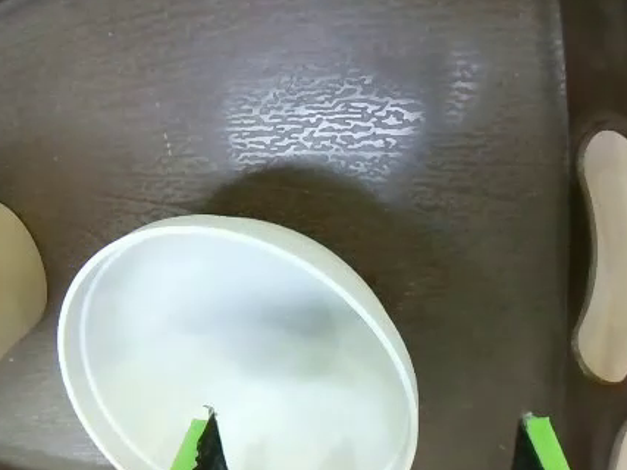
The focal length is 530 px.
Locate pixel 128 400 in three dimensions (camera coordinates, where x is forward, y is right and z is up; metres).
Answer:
(0.177, -0.067, -0.058)

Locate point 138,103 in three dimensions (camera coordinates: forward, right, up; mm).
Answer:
(174, -60, 46)

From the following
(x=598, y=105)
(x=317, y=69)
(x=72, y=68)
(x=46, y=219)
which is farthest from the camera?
(x=46, y=219)

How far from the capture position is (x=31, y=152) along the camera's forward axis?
19.5 centimetres

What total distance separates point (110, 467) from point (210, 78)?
0.21 m

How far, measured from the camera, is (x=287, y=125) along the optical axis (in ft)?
0.54

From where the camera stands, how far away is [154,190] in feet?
0.61

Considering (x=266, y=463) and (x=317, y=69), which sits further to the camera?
(x=266, y=463)

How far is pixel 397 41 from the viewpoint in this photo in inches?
5.85

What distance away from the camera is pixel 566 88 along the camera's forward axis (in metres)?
0.14

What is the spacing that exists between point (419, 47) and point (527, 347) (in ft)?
0.36

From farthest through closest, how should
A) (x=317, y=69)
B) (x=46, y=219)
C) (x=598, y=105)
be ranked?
(x=46, y=219) → (x=317, y=69) → (x=598, y=105)

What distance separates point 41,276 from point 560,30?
0.719 feet

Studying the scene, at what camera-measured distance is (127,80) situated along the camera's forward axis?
172 mm

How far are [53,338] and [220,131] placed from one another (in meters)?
0.14

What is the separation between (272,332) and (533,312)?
0.09m

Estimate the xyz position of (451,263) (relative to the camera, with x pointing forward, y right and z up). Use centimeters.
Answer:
(17.1, 4.5, -0.9)

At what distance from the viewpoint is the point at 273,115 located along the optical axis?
165 mm

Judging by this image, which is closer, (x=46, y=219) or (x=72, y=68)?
(x=72, y=68)

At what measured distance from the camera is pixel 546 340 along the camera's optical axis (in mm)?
173

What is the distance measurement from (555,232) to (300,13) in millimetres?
105

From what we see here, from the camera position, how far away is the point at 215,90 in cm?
16.7

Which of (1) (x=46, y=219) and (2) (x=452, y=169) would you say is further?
(1) (x=46, y=219)
